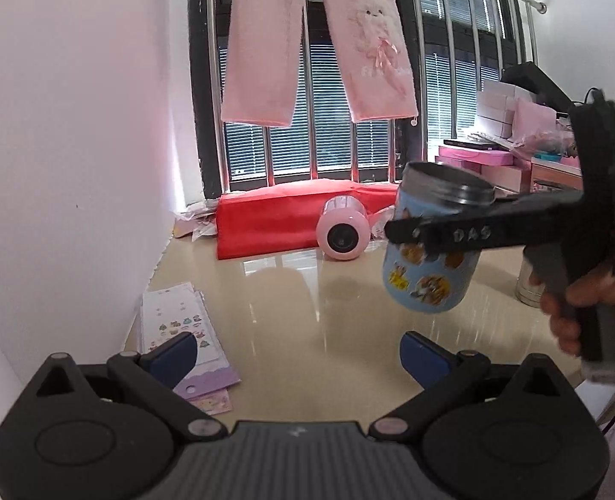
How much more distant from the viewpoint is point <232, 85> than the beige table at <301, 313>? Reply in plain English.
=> Just about 38.3 cm.
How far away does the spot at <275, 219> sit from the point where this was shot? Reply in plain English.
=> It's 64.5 cm away.
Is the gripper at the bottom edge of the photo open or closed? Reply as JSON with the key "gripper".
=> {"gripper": "open"}
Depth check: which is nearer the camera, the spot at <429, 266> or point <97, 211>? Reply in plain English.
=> The spot at <429, 266>, I think.
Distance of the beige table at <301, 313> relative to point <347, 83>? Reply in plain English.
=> Looks like 70.0 cm.
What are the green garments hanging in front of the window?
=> The garments hanging in front of the window are pink, not green, and look like trouser legs.
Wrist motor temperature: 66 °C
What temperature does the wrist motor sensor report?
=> The wrist motor sensor reports 66 °C.
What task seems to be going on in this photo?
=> A round container with a metallic top seems to be held up by a black gripper from the right, perhaps to be moved or handed over.
